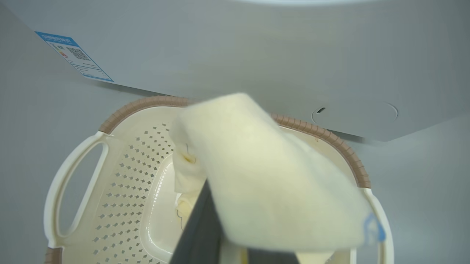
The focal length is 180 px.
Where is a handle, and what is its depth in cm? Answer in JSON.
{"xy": [95, 139], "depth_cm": 19.1}
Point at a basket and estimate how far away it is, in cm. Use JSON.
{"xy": [110, 237], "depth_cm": 22.8}
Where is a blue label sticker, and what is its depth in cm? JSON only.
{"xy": [64, 45], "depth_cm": 26.3}
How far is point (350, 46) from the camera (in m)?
0.154
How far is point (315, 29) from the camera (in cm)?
15.0
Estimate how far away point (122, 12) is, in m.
0.180
